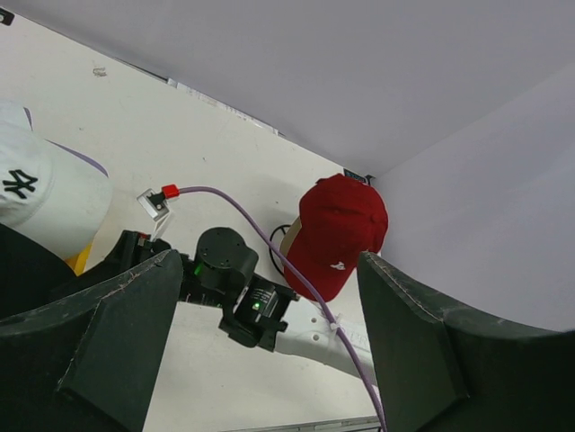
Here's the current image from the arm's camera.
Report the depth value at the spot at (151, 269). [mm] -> Looks like 117 mm.
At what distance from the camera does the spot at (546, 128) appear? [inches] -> The depth is 32.7 in.
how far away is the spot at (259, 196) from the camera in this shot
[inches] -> Depth: 33.4 in.
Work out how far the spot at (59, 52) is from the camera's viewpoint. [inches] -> 26.5 in from the camera.
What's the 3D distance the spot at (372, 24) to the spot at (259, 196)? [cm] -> approx 44.3 cm
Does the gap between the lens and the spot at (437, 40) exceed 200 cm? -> no
